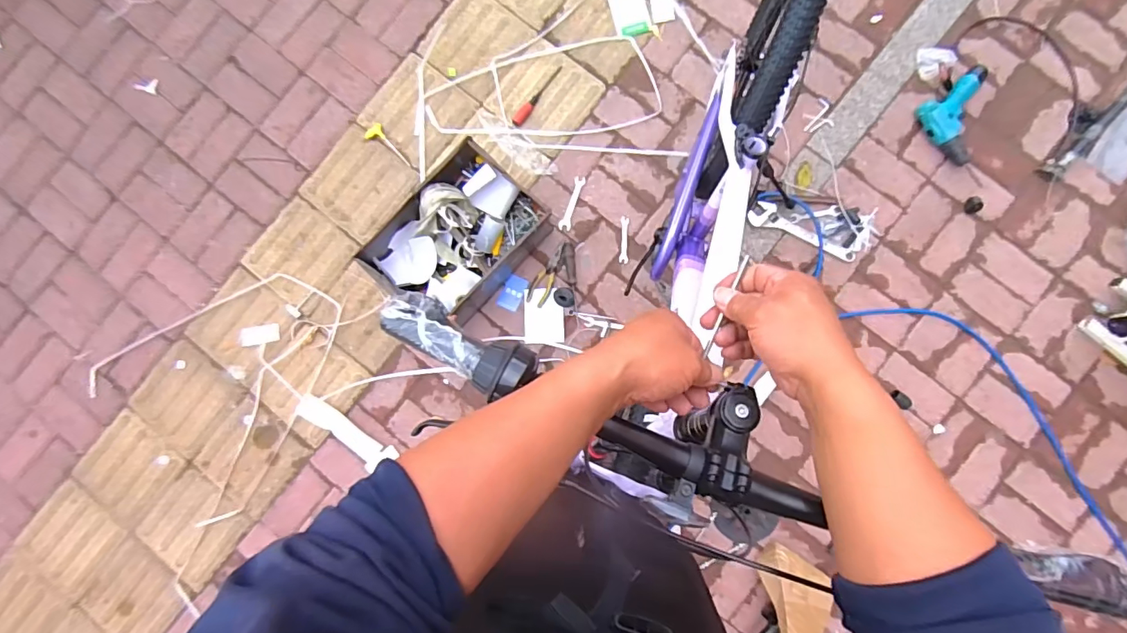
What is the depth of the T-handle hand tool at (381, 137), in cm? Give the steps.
Edges: (363, 136), (413, 166)
True size across the line of sight ~ 16.1 cm
Size in the image = sqrt((413 - 363)**2 + (166 - 136)**2) = 58 px
Focal length ~ 500 px
Distance = focal length * true size / size in the image = 500 * 16.1 / 58 = 138.8 cm
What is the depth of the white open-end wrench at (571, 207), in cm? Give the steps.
Edges: (582, 176), (562, 231)
True size across the line of sight ~ 15.5 cm
Size in the image = sqrt((582 - 562)**2 + (231 - 176)**2) = 59 px
Distance = focal length * true size / size in the image = 500 * 15.5 / 59 = 131.4 cm
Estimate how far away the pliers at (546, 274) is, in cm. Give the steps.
Edges: (566, 246), (538, 302)
True size across the line of sight ~ 16.5 cm
Size in the image = sqrt((566 - 538)**2 + (302 - 246)**2) = 63 px
Distance = focal length * true size / size in the image = 500 * 16.5 / 63 = 131.0 cm
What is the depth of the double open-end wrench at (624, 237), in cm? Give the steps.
Edges: (624, 216), (623, 264)
True size across the line of sight ~ 12.7 cm
Size in the image = sqrt((624 - 623)**2 + (264 - 216)**2) = 48 px
Distance = focal length * true size / size in the image = 500 * 12.7 / 48 = 132.3 cm
